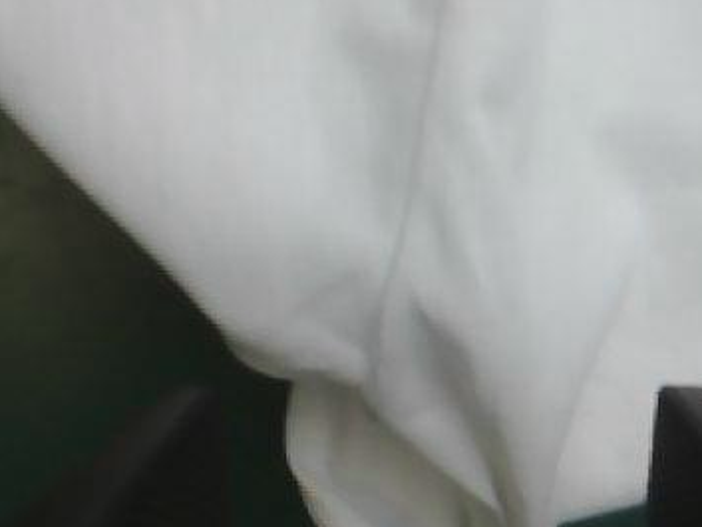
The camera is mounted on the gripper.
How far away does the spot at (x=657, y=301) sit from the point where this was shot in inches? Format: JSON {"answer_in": 7.9}
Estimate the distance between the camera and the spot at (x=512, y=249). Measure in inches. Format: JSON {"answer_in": 7.2}
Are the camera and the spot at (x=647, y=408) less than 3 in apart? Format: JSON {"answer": false}
